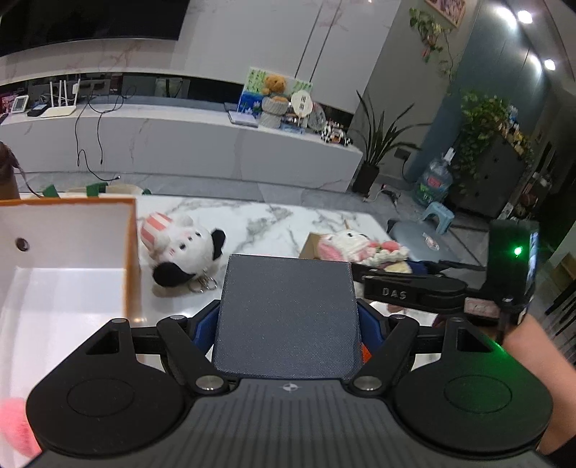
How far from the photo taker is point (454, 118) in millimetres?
1863

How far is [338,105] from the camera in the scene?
5.223 feet

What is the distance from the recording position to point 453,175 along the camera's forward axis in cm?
214.4

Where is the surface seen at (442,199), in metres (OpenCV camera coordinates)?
(1.372, -0.361, 2.108)

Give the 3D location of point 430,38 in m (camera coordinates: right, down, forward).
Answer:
(1.029, -1.475, 1.340)

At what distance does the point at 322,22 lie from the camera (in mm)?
1171

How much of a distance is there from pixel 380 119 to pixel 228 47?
108.7 cm

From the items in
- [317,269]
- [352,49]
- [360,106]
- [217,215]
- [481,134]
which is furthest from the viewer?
[481,134]

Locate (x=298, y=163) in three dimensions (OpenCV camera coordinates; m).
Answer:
(0.054, -0.443, 1.519)

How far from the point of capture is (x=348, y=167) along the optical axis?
5.401 ft

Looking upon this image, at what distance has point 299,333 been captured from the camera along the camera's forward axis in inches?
4.54

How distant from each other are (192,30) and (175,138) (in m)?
0.62

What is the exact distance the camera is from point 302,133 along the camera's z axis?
1.48 meters

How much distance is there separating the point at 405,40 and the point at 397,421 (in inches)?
81.49

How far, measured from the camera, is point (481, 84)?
5.347 feet

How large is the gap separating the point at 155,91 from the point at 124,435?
1631 millimetres

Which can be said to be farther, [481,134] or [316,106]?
[481,134]

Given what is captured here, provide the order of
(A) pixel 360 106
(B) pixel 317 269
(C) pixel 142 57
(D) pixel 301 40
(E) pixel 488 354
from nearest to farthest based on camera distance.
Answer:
1. (E) pixel 488 354
2. (B) pixel 317 269
3. (C) pixel 142 57
4. (D) pixel 301 40
5. (A) pixel 360 106

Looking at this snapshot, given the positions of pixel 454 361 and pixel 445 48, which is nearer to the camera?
pixel 454 361

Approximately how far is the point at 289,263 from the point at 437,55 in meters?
2.24

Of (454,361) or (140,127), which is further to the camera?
(140,127)

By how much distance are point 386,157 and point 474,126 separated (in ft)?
3.06

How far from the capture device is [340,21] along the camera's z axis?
3.880ft
